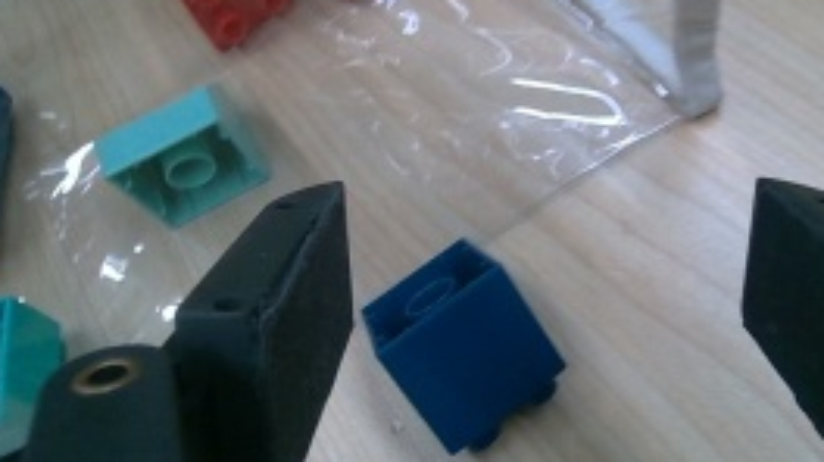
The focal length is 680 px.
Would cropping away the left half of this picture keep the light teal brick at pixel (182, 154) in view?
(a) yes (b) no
(b)
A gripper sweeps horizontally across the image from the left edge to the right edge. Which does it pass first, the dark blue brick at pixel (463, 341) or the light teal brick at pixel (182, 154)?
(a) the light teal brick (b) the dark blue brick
(a)
